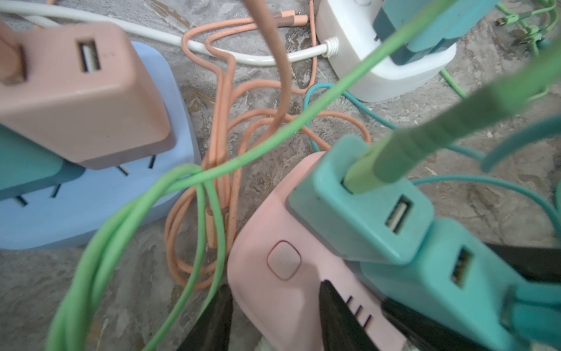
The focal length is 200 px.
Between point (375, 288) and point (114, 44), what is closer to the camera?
point (114, 44)

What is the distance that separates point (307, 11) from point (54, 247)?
0.24 metres

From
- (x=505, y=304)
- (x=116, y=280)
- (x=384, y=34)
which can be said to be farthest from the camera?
(x=384, y=34)

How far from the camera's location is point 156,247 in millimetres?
118

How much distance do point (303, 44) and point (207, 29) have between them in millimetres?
82

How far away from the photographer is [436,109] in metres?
0.18

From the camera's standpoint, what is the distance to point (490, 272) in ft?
0.21

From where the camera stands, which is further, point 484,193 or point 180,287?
point 484,193

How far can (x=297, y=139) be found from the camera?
0.15 metres

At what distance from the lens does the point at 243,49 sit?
0.534ft

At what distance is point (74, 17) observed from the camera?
0.439 feet

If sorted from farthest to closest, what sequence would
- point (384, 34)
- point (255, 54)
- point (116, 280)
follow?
point (255, 54) > point (384, 34) > point (116, 280)

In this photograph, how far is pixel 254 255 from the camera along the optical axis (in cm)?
9.3

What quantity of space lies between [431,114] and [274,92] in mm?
145

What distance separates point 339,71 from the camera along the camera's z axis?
0.16 meters

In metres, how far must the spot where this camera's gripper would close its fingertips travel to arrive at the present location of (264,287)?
0.007

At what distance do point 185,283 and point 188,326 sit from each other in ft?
0.07

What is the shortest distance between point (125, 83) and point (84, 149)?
36 mm

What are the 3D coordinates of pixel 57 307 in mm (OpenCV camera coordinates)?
(-116, 63, 104)

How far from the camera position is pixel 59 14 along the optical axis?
5.21 inches

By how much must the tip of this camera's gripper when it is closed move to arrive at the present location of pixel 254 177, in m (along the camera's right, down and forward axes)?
(-0.014, -0.052, 0.044)

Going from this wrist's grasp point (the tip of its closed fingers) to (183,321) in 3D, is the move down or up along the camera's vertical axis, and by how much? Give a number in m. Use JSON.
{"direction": "down", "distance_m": 0.024}

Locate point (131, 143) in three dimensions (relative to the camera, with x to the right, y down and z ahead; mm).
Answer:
(-61, -14, 83)

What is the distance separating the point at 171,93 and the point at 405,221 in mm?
126

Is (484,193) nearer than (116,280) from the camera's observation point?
No

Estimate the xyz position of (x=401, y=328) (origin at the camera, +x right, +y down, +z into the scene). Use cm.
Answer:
(5.3, 5.9, 8.3)

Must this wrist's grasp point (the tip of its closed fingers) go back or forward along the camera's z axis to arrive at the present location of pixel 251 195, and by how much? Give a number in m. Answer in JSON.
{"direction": "forward", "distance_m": 0.041}
